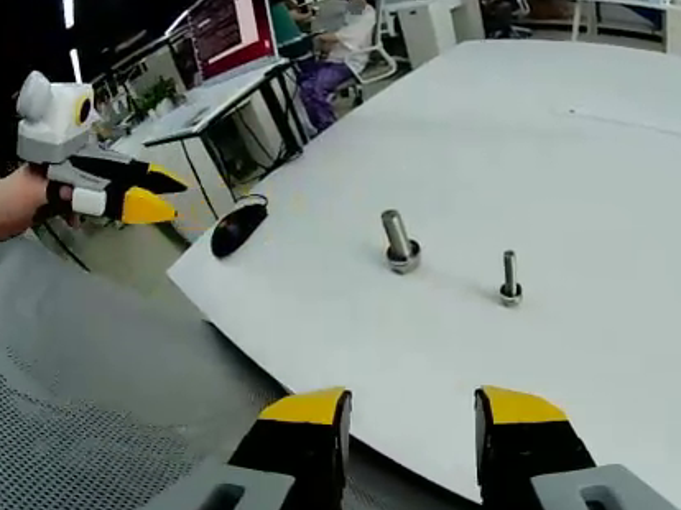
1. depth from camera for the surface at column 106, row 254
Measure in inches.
around 122.1 in
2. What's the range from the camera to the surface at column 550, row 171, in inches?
around 15.0 in
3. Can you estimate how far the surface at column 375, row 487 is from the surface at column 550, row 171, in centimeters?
around 40.9 cm
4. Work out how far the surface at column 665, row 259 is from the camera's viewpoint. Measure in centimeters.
around 22.8 cm
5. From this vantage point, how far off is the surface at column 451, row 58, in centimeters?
around 89.2 cm
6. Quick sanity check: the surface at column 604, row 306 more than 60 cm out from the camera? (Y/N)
N
